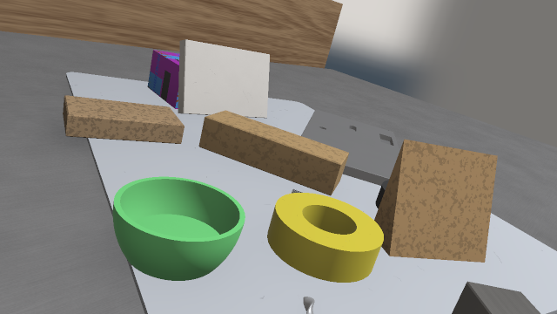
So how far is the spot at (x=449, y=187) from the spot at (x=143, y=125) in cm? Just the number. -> 22.3
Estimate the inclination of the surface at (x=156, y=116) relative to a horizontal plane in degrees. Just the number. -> 0
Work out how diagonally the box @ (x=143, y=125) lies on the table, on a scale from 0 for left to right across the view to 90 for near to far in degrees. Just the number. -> 28
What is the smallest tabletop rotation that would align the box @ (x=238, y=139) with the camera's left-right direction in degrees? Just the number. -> 19
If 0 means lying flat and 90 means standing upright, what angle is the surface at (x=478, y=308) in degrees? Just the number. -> 89
